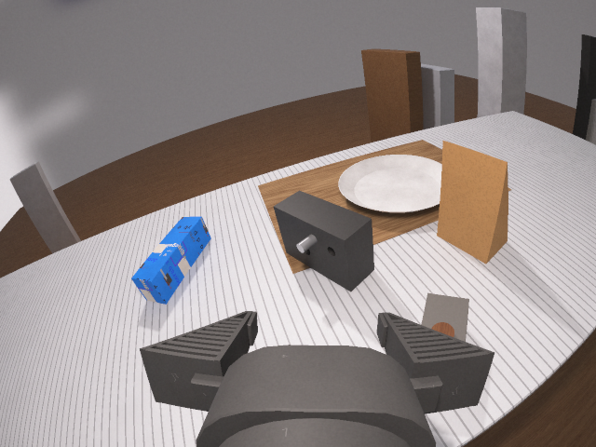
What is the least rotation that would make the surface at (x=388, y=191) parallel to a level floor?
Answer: 0 deg
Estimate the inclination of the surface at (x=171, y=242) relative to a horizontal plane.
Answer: 0 deg
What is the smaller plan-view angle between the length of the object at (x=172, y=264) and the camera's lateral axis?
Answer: 75 deg
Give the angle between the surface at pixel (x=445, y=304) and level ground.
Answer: 0 deg
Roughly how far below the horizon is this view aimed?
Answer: 34 deg
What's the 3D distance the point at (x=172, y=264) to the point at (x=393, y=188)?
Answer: 41.5 cm
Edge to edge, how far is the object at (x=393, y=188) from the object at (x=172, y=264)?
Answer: 25.2 cm
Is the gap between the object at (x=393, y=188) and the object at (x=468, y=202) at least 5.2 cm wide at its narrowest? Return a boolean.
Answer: false
